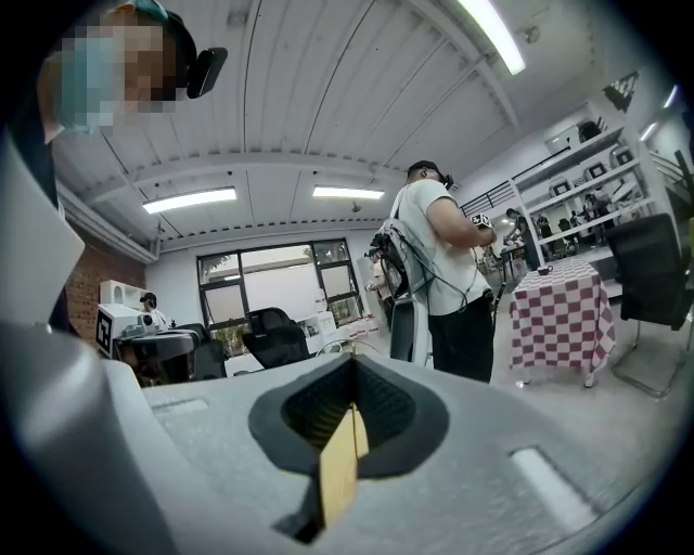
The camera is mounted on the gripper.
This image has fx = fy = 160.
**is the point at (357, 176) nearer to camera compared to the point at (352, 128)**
Nope

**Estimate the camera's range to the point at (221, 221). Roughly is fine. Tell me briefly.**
The depth at the point at (221, 221) is 9 ft.

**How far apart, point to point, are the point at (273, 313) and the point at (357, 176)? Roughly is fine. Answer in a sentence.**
Measured point to point, the point at (273, 313) and the point at (357, 176) are 9 ft apart.

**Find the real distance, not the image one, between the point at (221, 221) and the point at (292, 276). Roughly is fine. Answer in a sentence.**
A straight line from the point at (221, 221) to the point at (292, 276) would be 7 ft long.

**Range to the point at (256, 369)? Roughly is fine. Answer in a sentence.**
The z-distance from the camera to the point at (256, 369) is 9 ft.

